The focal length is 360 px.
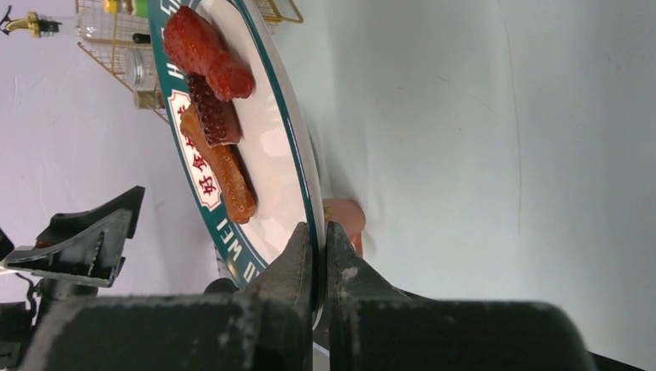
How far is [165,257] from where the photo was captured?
852 millimetres

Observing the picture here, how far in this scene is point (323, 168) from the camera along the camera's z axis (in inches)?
21.07

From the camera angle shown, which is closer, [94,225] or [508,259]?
[508,259]

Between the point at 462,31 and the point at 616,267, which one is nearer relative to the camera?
the point at 616,267

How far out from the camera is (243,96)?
15.9 cm

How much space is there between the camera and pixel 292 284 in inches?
3.21

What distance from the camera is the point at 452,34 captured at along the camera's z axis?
0.35 metres

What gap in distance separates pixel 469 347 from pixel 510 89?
0.33m

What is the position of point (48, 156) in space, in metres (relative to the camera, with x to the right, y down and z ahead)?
(-0.551, -0.057, 0.698)

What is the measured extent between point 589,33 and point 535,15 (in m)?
0.04

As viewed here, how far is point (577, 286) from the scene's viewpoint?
302 millimetres

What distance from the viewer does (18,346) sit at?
1.305 feet

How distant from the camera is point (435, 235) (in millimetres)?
403

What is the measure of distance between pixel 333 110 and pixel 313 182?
0.40 meters

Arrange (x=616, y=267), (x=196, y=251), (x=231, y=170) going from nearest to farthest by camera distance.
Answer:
(x=231, y=170) < (x=616, y=267) < (x=196, y=251)

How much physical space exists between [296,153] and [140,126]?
2.685 feet

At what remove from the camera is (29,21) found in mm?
498

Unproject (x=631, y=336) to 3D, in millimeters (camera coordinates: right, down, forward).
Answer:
(233, 116, 280)

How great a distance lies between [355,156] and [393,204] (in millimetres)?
83

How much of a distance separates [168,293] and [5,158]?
428 millimetres

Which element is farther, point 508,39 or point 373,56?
point 373,56

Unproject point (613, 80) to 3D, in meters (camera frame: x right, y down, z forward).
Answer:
(0.204, -0.075, 0.260)

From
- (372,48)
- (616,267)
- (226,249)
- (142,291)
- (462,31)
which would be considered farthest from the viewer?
(142,291)
